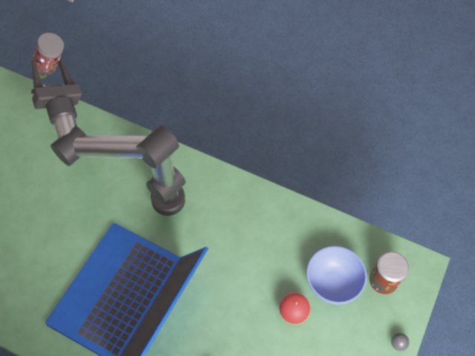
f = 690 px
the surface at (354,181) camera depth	2.63 m
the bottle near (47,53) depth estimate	1.64 m
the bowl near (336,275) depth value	1.71 m
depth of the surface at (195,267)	1.53 m
